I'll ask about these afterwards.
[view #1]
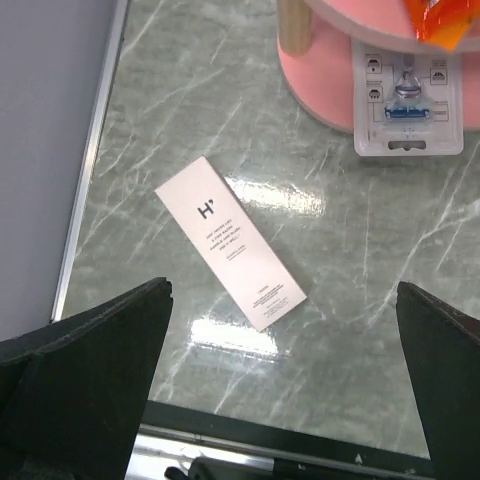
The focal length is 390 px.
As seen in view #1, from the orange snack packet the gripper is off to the left.
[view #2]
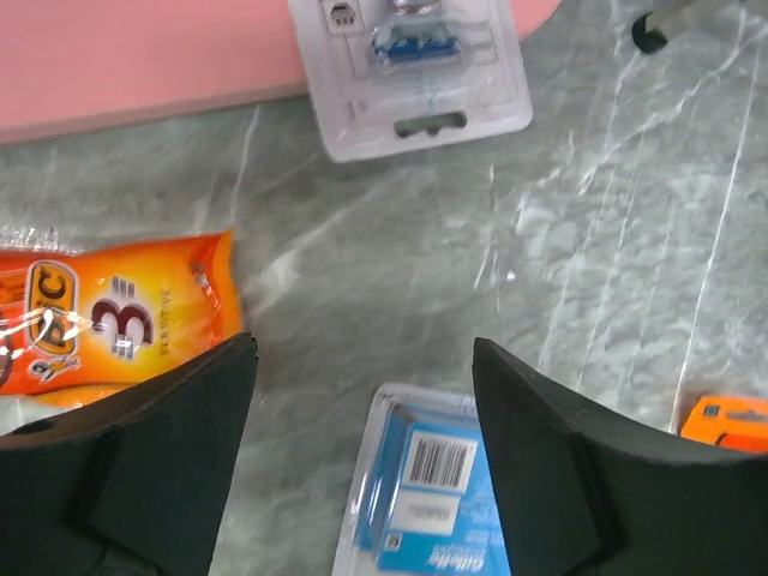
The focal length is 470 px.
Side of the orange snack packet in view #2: left.
